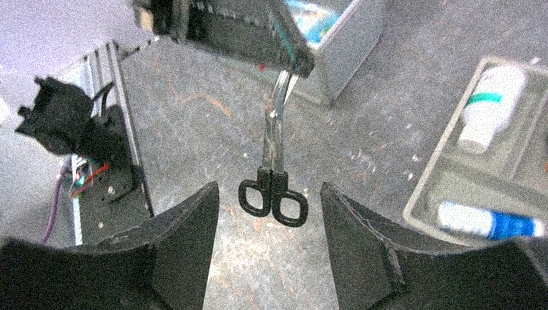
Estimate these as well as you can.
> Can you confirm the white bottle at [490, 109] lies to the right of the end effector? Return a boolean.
True
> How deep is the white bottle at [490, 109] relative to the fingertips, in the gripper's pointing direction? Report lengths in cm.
14.6
